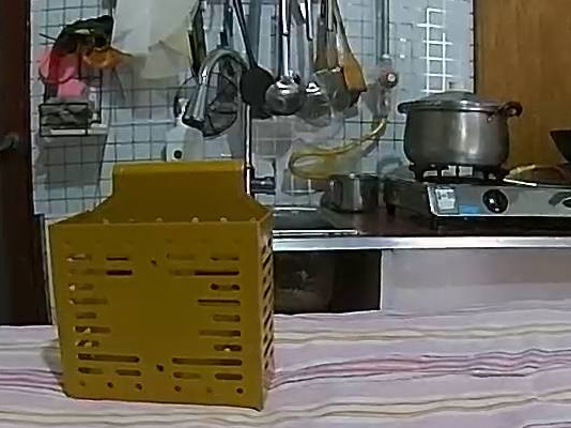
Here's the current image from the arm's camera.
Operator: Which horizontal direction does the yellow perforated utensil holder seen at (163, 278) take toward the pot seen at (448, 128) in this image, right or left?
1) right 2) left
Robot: 1)
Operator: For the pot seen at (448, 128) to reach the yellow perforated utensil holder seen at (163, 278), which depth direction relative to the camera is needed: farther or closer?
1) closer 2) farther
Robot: 1)
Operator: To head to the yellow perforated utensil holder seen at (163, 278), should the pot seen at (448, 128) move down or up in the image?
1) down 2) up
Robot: 1)
